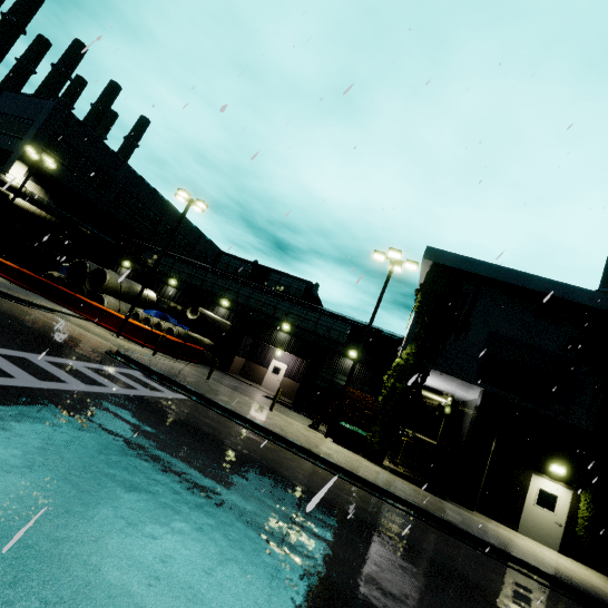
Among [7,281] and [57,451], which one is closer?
[57,451]

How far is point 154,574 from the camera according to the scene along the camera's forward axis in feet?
13.7

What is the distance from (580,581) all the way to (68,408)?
15.4 m

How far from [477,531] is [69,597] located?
1236cm

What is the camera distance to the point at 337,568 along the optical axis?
6.08m

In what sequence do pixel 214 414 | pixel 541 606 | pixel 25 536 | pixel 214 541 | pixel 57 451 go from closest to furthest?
pixel 25 536 < pixel 214 541 < pixel 57 451 < pixel 541 606 < pixel 214 414

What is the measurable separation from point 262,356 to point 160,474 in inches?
975

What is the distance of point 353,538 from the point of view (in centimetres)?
761

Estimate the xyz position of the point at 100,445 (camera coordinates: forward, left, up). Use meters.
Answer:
(6.81, 3.77, -2.64)

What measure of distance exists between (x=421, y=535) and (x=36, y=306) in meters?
22.1

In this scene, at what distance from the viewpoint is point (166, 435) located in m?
8.89

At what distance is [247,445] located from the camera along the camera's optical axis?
1115 cm

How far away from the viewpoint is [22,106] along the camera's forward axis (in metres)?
31.6

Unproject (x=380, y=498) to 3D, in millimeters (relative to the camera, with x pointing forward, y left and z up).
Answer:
(11624, -2471, -6255)

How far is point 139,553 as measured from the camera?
440 centimetres

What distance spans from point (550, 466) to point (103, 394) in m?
17.2

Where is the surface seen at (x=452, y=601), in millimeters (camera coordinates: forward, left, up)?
(6676, -2746, -5484)

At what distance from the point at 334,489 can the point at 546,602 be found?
5617 millimetres

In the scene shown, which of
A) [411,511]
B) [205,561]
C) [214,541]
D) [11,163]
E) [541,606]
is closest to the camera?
[205,561]

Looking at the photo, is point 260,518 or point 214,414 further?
point 214,414

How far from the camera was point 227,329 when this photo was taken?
30015 millimetres

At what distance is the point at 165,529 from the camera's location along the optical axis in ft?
16.7
